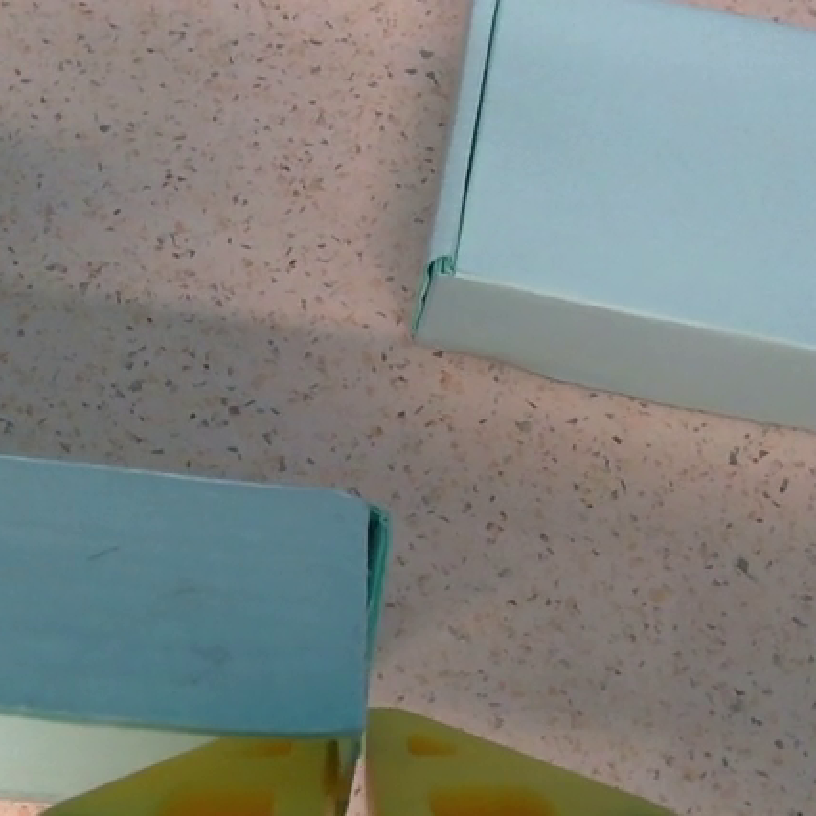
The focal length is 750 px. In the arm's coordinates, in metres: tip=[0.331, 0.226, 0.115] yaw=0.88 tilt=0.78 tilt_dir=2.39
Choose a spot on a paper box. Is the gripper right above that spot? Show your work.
Paper box: at (29, 594)
Going straight down, the gripper lands at: (324, 731)
Offset right in the picture ~ -0.037 m
Offset up in the picture ~ 0.017 m
Picture right, in the arm's axes = (cos(yaw), sin(yaw)) = (cos(0.88), sin(0.88)) = (0.637, 0.771)
Picture up, in the arm's axes = (-sin(yaw), cos(yaw)) = (-0.771, 0.637)
Move = offset right * picture right + offset up * picture up = -0.037 * (0.637, 0.771) + 0.017 * (-0.771, 0.637) = (-0.037, -0.018) m
Target = tip + move = (0.331, 0.226) + (-0.037, -0.018) = (0.294, 0.208) m
Distance to move = sqrt((-0.037)**2 + (-0.018)**2) = 0.041 m
Lined up (within 0.02 m)? 0.041 >= 0.02, so no
